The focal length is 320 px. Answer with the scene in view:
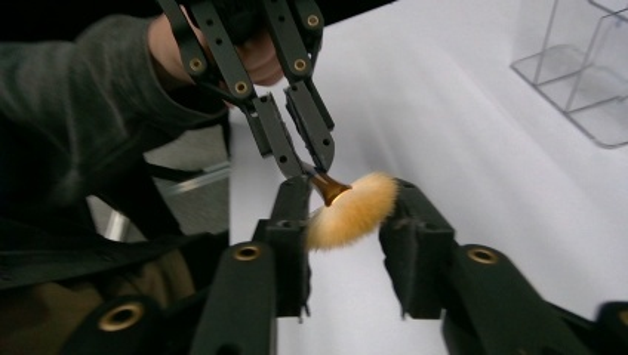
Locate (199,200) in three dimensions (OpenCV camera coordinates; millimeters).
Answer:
(-451, 86, 1274)

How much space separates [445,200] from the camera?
0.804 feet

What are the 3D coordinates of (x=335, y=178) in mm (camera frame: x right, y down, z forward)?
(20, 0, 291)

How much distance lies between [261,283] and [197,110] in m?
0.252

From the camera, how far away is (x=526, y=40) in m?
0.276

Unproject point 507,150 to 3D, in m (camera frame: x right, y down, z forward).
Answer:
(0.155, -0.023, 0.255)

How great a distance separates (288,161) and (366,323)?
13.4 cm

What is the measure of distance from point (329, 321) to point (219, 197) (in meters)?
1.103

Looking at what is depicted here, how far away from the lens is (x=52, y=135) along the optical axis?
0.280m

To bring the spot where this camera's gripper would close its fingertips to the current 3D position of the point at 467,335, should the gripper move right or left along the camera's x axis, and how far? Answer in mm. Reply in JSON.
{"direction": "right", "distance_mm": 21}

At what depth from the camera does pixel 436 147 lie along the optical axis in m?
0.278

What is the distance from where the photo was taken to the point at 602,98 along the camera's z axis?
0.717 ft

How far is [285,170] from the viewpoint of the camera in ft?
0.440

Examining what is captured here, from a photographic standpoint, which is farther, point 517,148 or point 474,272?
point 517,148

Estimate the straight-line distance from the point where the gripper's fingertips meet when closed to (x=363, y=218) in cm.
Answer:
3.2

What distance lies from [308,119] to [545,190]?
0.628 ft

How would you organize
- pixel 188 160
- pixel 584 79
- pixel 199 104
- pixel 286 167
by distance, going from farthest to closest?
pixel 188 160, pixel 199 104, pixel 584 79, pixel 286 167

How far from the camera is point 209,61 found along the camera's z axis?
147 mm

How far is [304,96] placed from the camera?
0.142m

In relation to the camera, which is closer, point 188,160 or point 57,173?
point 57,173

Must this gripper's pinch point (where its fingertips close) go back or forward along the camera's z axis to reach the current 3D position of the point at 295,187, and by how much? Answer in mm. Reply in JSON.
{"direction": "back", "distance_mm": 17}

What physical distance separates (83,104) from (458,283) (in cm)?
30.2

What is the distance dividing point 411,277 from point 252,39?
151 mm

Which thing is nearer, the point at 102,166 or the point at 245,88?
the point at 245,88

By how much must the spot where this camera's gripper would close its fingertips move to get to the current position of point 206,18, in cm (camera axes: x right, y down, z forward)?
(-5.7, -8.1, 3.2)

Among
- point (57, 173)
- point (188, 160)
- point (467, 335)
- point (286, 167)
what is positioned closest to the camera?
point (467, 335)

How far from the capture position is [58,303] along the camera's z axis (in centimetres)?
27.1
